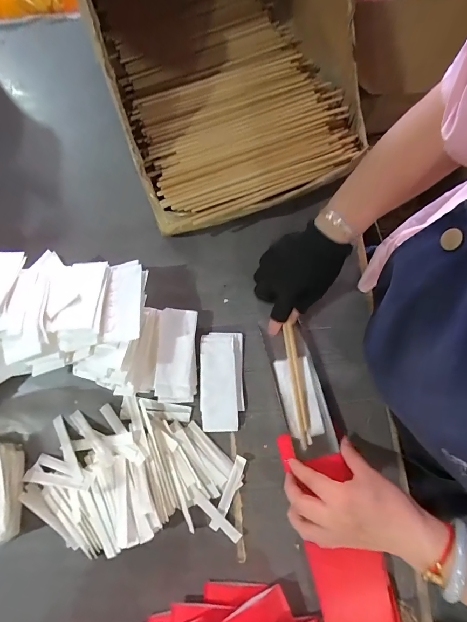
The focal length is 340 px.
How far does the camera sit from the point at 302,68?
499mm

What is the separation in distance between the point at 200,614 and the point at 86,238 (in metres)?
0.484

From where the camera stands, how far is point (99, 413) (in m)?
0.444

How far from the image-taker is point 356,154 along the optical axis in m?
0.455

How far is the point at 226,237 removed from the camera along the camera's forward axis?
48.1 cm

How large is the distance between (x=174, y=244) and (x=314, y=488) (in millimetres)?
355

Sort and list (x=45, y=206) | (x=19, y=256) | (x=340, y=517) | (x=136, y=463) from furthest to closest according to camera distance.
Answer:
1. (x=45, y=206)
2. (x=19, y=256)
3. (x=136, y=463)
4. (x=340, y=517)

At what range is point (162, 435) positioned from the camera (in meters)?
0.419

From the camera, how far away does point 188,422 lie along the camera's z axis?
0.437 m

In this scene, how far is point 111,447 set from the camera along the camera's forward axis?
16.34 inches

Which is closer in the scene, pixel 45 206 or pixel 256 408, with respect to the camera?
pixel 256 408

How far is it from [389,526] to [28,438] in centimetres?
43.3

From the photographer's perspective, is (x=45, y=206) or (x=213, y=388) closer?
(x=213, y=388)

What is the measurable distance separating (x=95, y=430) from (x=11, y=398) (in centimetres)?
13.2

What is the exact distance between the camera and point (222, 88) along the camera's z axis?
472 millimetres

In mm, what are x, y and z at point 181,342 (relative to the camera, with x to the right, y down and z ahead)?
(-67, 41, 435)

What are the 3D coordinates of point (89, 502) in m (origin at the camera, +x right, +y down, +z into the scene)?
(-0.169, 0.225, 0.399)

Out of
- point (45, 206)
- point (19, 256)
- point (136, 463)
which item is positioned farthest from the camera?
point (45, 206)

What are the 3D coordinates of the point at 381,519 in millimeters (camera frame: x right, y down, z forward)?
(140, 197, 320)

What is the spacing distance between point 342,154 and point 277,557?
20.21 inches

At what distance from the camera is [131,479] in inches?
15.59

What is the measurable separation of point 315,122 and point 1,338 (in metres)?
0.472

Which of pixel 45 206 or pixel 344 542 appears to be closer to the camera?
pixel 344 542
